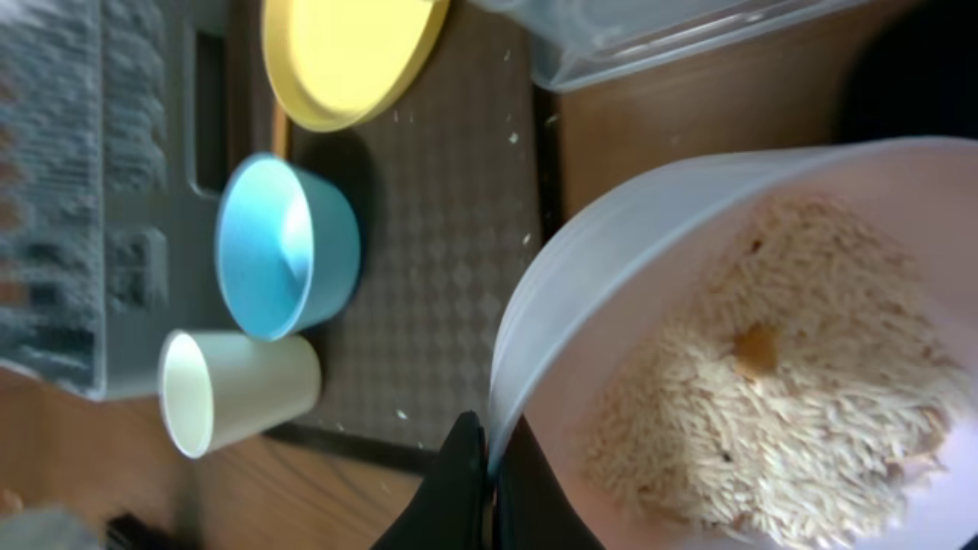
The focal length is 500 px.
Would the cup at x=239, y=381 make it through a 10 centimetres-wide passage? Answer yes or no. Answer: Yes.
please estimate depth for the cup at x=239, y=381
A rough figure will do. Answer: About 31 centimetres.
